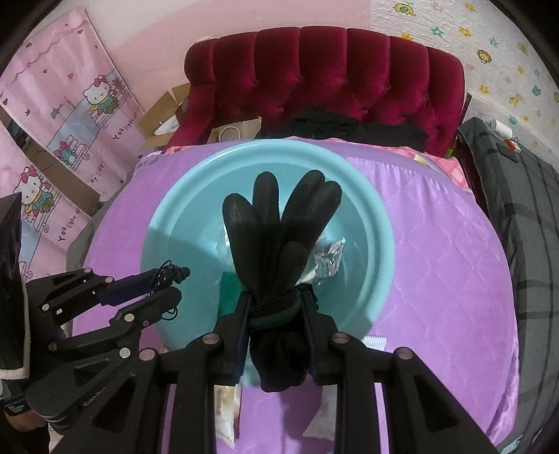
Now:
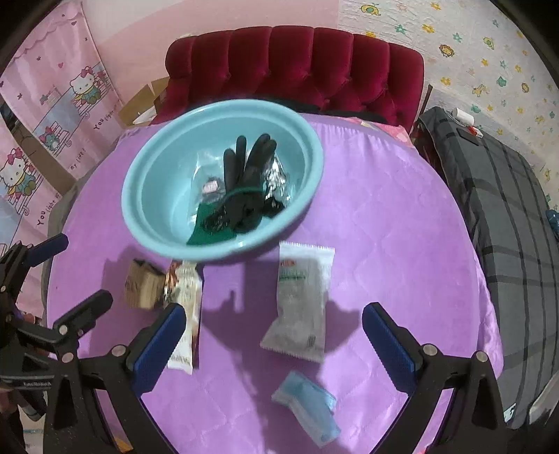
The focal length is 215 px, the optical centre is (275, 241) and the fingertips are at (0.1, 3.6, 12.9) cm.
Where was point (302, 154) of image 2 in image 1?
[363, 230]
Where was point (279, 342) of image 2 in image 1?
[322, 433]
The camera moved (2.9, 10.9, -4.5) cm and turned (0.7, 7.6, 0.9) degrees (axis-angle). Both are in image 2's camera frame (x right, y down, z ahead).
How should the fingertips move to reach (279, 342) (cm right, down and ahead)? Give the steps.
Match in image 1: (322, 433)
Lens distortion: too large to triangulate
Depth by eye ≈ 21.6 cm
Right of the camera ≈ 0.4 cm
Down from the camera ≈ 10.9 cm
Offset = (right, down, depth) − fingertips = (0.4, 10.9, 21.6) − (0.1, 3.6, 12.9) = (0.3, 7.3, 8.7) cm
Between the fingers? no
